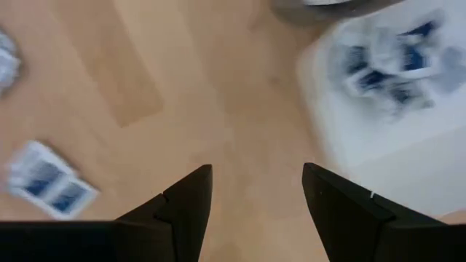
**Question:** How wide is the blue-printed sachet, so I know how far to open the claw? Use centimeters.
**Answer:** 7.5 cm

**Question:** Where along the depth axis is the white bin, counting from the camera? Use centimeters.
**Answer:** 20.1 cm

